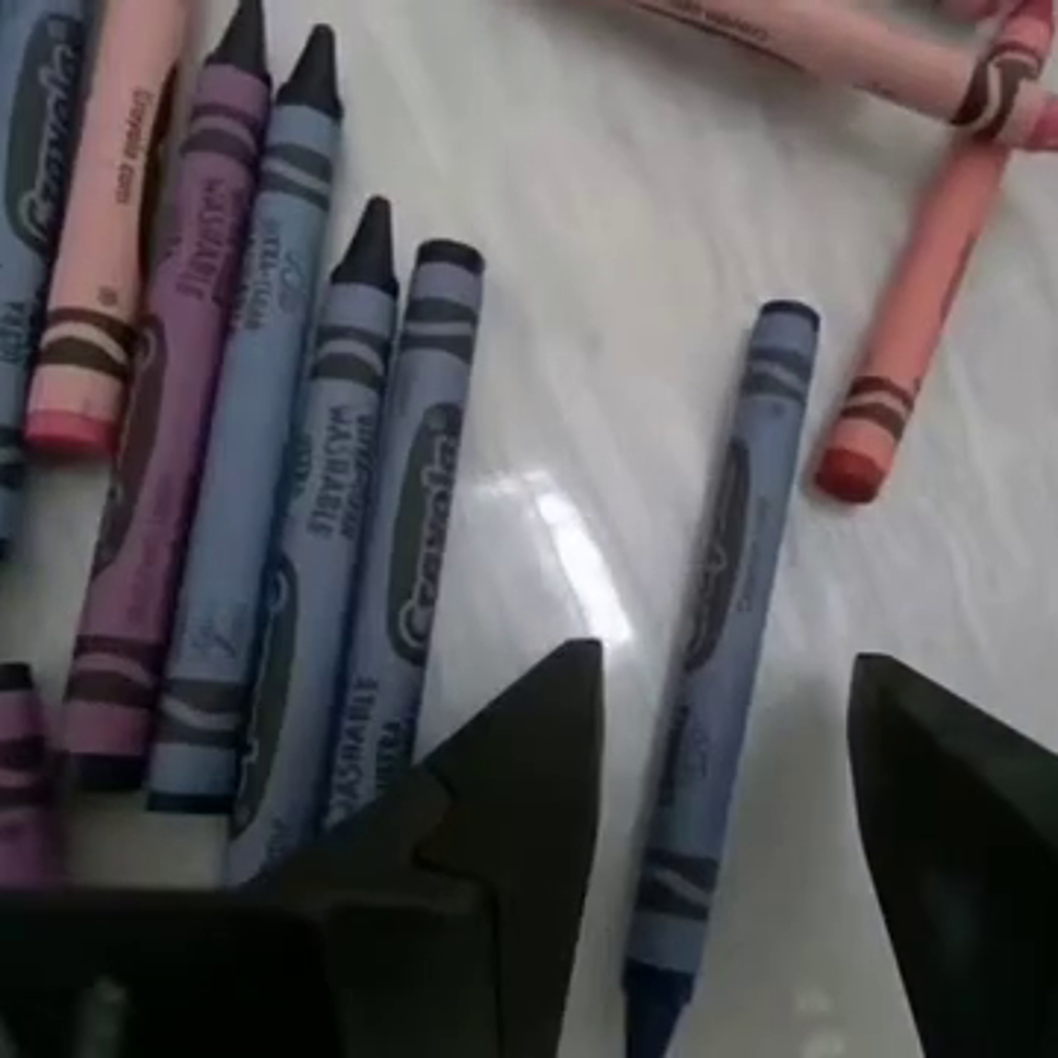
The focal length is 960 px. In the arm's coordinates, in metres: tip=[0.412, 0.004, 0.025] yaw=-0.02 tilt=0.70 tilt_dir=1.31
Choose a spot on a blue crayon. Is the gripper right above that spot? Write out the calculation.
Blue crayon: at (771, 407)
Going straight down, the gripper lands at: (708, 695)
Offset right in the picture ≈ 0.006 m
Offset up in the picture ≈ 0.034 m
Picture right, in the arm's axes = (cos(yaw), sin(yaw)) = (cos(-0.02), sin(-0.02)) = (1.000, -0.020)
Picture up, in the arm's axes = (-sin(yaw), cos(yaw)) = (0.020, 1.000)
Move = offset right · picture right + offset up · picture up = 0.006 · (1.000, -0.020) + 0.034 · (0.020, 1.000) = (0.007, 0.034) m
Goal = tip + move = (0.412, 0.004) + (0.007, 0.034) = (0.419, 0.038) m
Distance to move = √(0.007² + 0.034²) = 0.035 m
Lined up (within 0.02 m)? 0.035 ≥ 0.02, so no
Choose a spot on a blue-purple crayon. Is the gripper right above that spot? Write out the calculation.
Blue-purple crayon: at (236, 515)
Going straight down, the gripper lands at: (708, 695)
Offset right in the picture ≈ -0.052 m
Offset up in the picture ≈ 0.016 m
Picture right, in the arm's axes = (cos(yaw), sin(yaw)) = (cos(-0.02), sin(-0.02)) = (1.000, -0.020)
Picture up, in the arm's axes = (-sin(yaw), cos(yaw)) = (0.020, 1.000)
Move = offset right · picture right + offset up · picture up = -0.052 · (1.000, -0.020) + 0.016 · (0.020, 1.000) = (-0.052, 0.017) m
Goal = tip + move = (0.412, 0.004) + (-0.052, 0.017) = (0.360, 0.021) m
Distance to move = √((-0.052)² + 0.017²) = 0.055 m
Lined up (within 0.02 m)? 0.055 ≥ 0.02, so no
